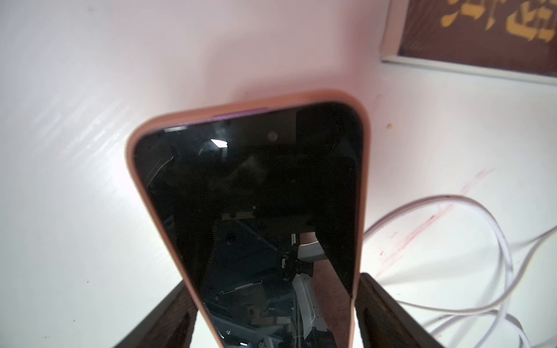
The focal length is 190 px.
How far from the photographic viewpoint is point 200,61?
98 mm

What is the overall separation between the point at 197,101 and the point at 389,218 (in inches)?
5.56

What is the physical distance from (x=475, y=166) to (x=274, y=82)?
0.484 feet

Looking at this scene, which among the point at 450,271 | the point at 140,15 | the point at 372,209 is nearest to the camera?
the point at 140,15

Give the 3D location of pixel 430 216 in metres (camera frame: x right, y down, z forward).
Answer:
(0.111, 0.030, 0.140)

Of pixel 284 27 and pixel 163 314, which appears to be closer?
pixel 163 314

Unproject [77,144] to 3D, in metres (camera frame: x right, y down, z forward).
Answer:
(-0.102, -0.013, 0.100)

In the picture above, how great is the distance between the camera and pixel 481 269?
16.0cm

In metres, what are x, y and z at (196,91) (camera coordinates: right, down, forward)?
(-0.042, -0.039, 0.101)

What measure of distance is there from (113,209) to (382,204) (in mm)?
166

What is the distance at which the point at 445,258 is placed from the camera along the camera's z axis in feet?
0.501

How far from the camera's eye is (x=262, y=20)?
0.097 metres

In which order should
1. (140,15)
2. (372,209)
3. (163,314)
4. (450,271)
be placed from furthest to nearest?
1. (450,271)
2. (372,209)
3. (140,15)
4. (163,314)

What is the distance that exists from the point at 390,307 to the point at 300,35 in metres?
0.120

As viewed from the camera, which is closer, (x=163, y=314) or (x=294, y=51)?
(x=163, y=314)

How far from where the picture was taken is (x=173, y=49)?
0.313 feet

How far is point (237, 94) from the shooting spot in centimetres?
10.4

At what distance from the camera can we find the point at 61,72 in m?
0.092

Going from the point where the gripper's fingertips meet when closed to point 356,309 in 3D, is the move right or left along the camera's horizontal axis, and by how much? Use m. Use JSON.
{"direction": "right", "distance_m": 0.037}

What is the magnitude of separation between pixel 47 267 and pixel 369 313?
176 millimetres

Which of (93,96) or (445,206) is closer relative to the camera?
(93,96)

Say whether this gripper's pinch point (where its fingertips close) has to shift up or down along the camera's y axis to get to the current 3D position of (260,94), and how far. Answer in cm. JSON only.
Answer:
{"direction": "up", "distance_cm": 9.0}

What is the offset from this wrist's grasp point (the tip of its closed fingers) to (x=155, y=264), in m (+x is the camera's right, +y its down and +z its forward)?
(-0.076, 0.003, 0.027)

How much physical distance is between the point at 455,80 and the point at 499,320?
0.698ft

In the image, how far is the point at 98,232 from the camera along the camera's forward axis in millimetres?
113

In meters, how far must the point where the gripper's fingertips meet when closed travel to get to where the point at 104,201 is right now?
0.104

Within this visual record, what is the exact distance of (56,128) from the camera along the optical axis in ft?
0.319
